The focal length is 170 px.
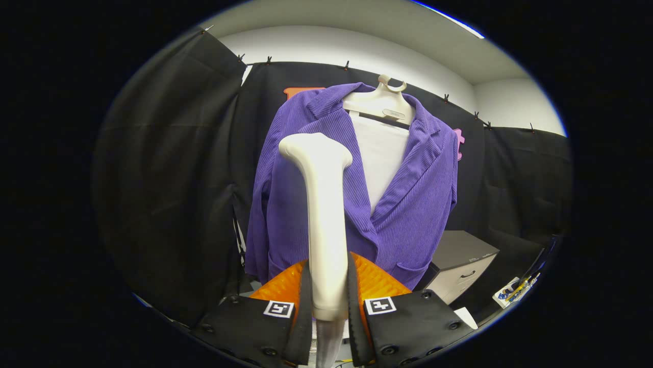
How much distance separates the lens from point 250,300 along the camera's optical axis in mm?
61

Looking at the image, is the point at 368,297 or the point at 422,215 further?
the point at 422,215

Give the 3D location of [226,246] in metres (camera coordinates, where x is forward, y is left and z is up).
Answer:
(0.980, 0.758, -0.465)

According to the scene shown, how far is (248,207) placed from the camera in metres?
1.030

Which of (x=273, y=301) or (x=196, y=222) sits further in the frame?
(x=196, y=222)

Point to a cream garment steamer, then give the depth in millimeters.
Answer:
(324, 205), 129 millimeters

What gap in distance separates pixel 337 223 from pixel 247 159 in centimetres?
103.8

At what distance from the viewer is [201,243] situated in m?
0.770

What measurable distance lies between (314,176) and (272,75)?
1.273 meters

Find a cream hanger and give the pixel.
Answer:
(382,104)

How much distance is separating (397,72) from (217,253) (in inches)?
86.61

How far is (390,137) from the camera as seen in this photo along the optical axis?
30.2cm

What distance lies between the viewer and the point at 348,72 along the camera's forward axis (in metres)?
0.911

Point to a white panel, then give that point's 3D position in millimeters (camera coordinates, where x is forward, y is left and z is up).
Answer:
(379, 159), at (302, -93, 68)

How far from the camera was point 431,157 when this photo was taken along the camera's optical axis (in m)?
0.298

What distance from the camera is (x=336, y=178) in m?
0.142

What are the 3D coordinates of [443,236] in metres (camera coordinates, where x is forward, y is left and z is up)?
(0.623, -0.526, -0.247)

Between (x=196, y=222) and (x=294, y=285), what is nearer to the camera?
(x=294, y=285)

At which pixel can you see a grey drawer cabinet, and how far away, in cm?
(462, 263), 37.2 cm

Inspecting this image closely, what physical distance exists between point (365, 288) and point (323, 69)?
1.351m

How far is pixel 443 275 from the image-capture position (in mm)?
356

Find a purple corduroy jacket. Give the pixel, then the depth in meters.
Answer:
(419, 199), 0.303 meters
